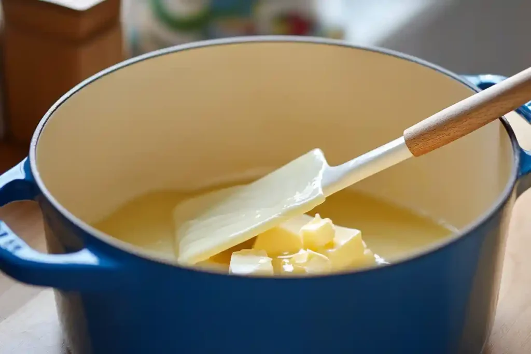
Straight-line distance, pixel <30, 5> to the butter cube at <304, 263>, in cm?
29.2

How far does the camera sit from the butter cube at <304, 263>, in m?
0.582

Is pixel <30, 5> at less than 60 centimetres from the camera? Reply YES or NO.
NO.

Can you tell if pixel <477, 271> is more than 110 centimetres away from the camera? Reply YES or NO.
NO.

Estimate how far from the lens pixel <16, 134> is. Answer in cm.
79.0

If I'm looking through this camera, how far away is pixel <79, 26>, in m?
0.730

